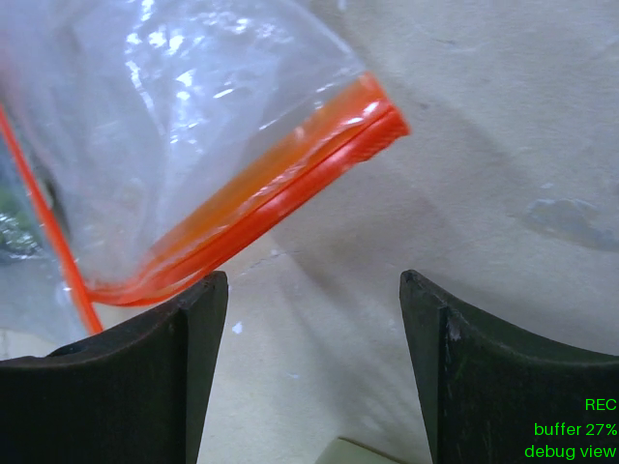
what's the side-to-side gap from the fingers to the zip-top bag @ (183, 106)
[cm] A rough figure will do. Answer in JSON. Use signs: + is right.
{"right_cm": -6}
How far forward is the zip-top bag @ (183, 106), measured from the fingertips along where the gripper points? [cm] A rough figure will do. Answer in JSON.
{"answer_cm": 8}
